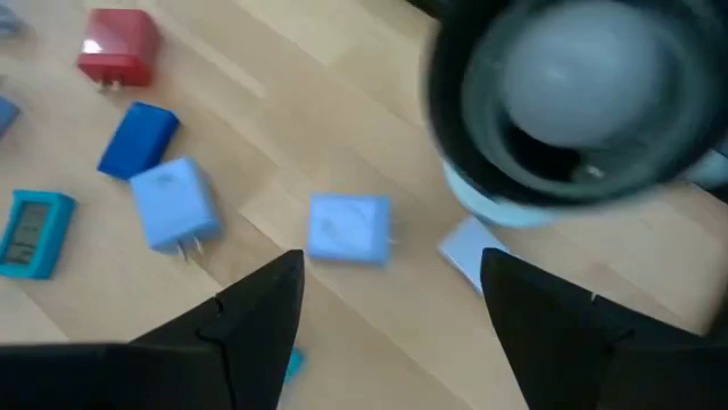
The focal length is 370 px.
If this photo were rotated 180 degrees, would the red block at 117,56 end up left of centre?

no

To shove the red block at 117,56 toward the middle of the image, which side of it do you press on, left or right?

left

